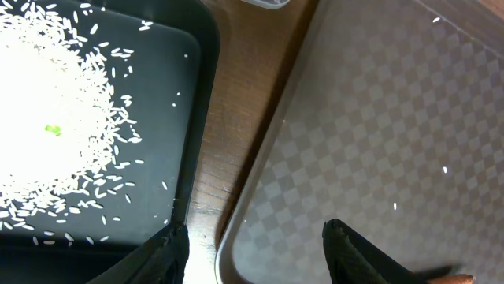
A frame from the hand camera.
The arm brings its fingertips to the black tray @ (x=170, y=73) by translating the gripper 5.7 cm left, 3.7 cm up and 10.9 cm forward.
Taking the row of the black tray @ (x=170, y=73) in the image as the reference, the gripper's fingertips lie below it.
